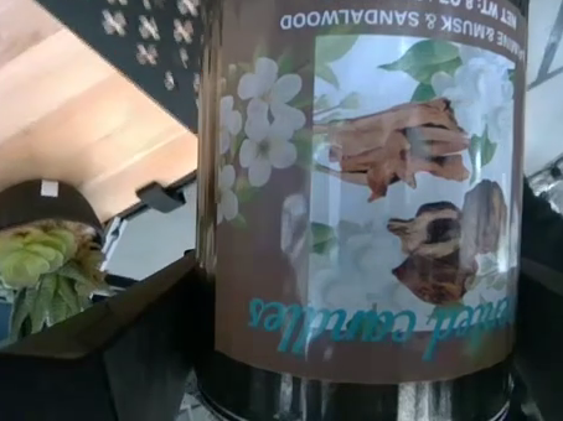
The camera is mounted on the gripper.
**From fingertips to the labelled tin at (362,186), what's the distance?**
About 1.8 in.

